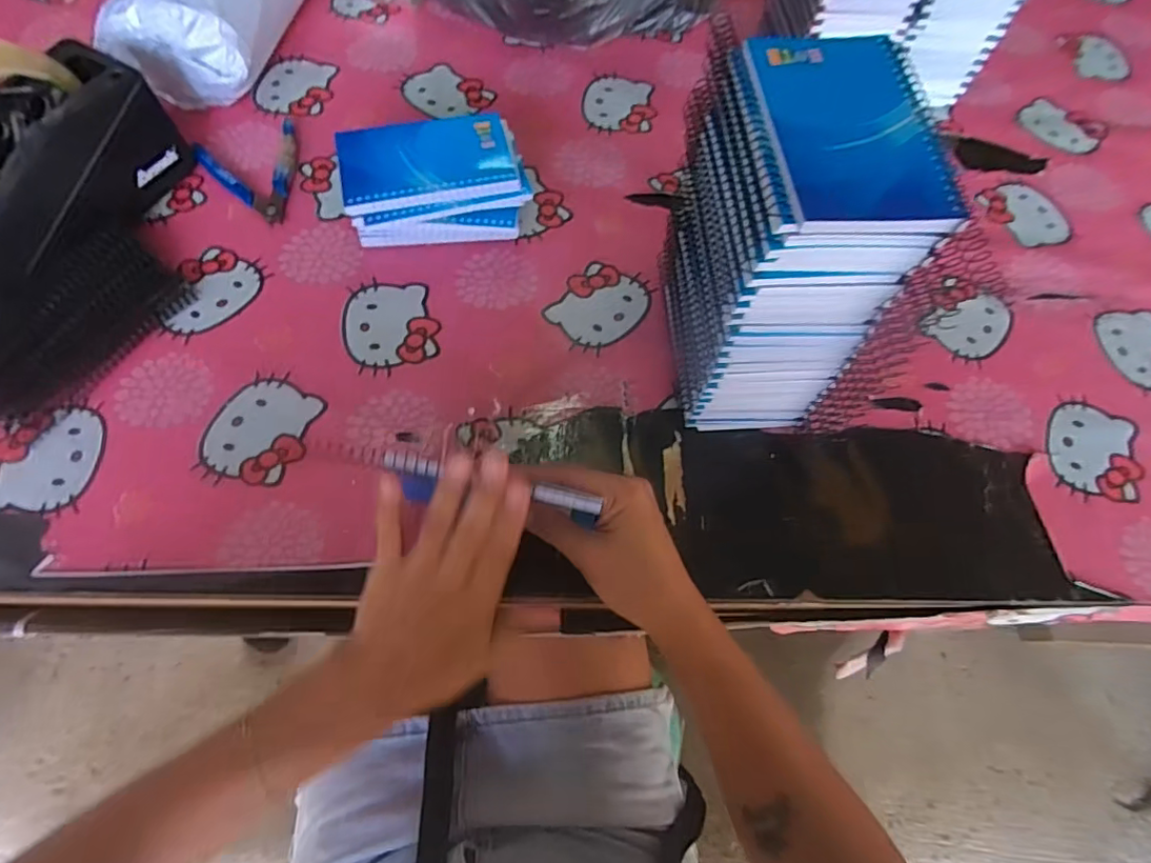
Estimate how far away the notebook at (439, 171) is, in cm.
46.9
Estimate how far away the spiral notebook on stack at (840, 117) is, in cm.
30.1
